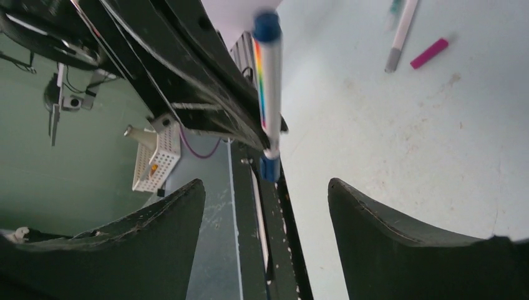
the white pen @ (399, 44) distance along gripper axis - 25.1 cm
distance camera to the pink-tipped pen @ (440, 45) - 30.2 cm
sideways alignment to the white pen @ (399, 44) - 17.7 cm right
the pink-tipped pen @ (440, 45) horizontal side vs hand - Right
